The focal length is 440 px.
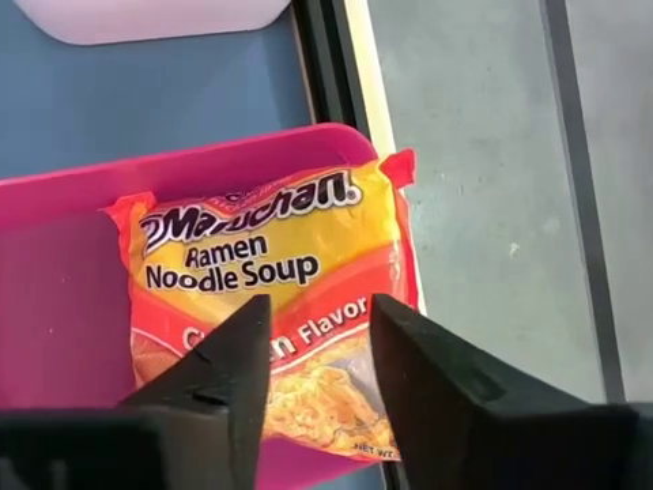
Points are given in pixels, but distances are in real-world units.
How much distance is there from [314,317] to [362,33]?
0.15 m

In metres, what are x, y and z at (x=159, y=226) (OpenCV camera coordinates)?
(-0.062, -0.007, 0.161)

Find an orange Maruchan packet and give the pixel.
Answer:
(264, 286)

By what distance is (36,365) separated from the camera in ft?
0.59

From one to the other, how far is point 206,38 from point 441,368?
196 millimetres

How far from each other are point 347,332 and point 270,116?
0.413 ft

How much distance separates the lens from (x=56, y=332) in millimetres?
183

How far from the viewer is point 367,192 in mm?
134

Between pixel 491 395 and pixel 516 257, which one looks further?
pixel 516 257

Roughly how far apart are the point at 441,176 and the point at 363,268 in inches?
39.29

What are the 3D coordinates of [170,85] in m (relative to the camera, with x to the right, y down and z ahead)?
(-0.073, -0.075, 0.202)

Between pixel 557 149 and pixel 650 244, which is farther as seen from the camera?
pixel 650 244

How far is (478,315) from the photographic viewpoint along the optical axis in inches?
43.87

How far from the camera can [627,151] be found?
132.1 centimetres

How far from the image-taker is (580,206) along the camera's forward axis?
1233 mm

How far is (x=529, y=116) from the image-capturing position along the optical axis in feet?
3.83

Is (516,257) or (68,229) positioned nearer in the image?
(68,229)

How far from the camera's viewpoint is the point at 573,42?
49.34 inches
